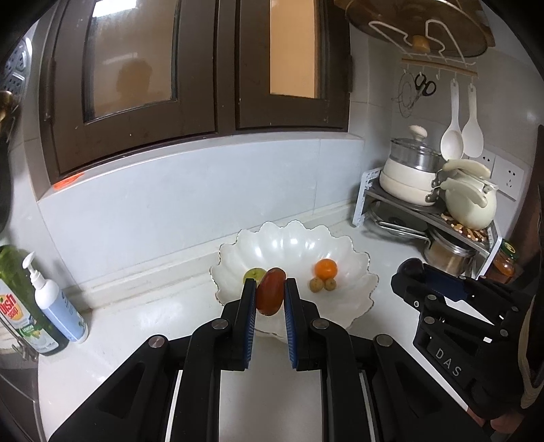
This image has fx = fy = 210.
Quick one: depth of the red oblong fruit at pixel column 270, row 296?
approximately 0.114 m

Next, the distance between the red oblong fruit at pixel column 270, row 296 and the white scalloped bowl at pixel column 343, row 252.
approximately 0.331 m

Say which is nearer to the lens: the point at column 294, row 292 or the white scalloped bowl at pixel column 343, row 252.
the point at column 294, row 292

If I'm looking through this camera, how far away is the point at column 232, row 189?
approximately 0.388 m

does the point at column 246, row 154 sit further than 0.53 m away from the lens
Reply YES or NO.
NO

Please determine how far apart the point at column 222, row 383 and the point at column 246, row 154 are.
approximately 0.380 m

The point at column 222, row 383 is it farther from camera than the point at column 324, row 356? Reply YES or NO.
YES

